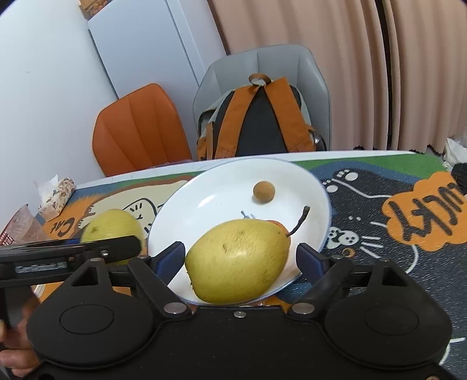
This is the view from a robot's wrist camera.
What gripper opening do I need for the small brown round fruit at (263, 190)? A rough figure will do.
3 centimetres
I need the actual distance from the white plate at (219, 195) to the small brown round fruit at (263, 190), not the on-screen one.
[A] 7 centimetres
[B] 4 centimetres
A
